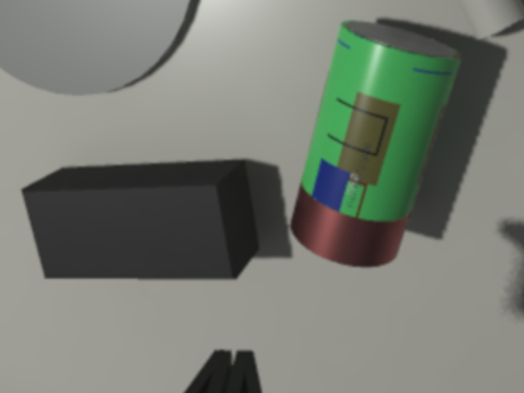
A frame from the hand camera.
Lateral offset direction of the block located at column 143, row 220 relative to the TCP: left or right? left
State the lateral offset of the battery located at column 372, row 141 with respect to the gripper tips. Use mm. right 28 mm
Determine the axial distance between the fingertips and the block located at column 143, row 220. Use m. approx. 0.077 m
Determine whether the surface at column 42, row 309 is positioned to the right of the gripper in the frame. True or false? false
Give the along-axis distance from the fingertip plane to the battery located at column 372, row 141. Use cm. approx. 5.6 cm
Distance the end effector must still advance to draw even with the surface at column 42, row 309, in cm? approx. 10.4 cm
